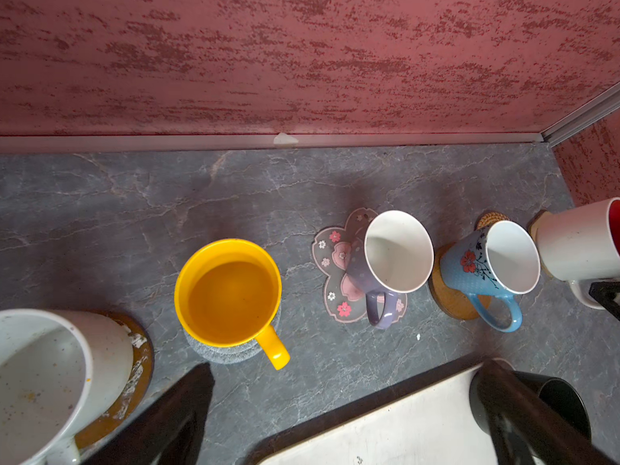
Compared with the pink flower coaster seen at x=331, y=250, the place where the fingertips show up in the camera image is lower.
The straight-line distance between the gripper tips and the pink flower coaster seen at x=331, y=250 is 0.27 metres.
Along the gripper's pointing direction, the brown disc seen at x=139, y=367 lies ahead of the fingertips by 0.11 metres.
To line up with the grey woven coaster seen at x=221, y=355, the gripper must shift left.
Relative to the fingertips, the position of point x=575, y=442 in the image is lower.
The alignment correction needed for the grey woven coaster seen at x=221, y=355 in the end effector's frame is 0.13 metres left and 0.16 metres down.
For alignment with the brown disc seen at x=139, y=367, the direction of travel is left.
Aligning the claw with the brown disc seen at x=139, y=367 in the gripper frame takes 0.20 metres left and 0.15 metres down.
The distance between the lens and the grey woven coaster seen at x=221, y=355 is 0.29 metres.
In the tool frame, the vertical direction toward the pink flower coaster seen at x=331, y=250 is down.
